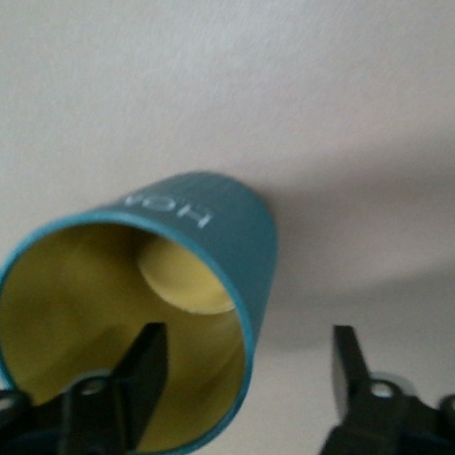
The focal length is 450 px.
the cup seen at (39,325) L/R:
left
